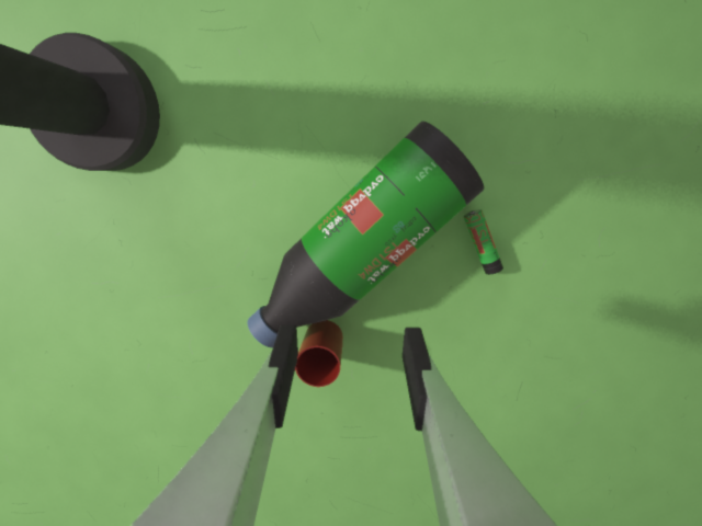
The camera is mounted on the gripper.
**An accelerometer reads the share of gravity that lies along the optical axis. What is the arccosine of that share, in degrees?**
14

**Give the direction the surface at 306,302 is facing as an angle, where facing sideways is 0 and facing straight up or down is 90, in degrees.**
65

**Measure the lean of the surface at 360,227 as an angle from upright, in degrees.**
70

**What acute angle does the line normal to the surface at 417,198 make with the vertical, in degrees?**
1

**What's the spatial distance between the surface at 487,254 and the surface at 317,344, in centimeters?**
14

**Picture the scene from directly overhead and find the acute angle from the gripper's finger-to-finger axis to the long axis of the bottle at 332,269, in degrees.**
45

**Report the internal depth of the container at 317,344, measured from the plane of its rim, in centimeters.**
4

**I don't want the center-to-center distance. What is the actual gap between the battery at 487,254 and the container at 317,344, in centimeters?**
13

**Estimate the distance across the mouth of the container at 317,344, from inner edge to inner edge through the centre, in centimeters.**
3

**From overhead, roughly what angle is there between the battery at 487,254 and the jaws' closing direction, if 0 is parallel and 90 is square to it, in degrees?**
64

